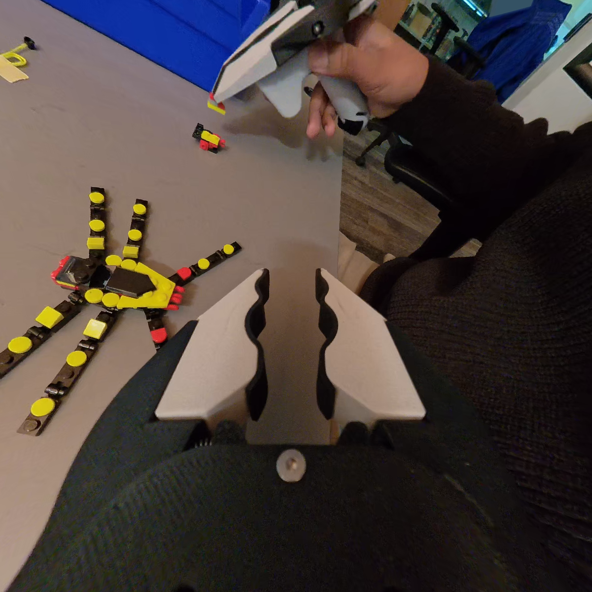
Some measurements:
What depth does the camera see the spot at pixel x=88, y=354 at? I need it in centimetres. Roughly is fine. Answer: Approx. 14 centimetres.
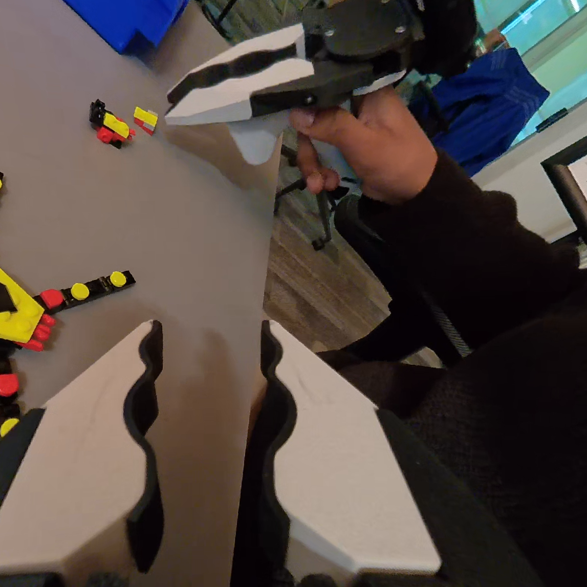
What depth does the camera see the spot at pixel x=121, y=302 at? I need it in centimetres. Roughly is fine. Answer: Approx. 21 centimetres.
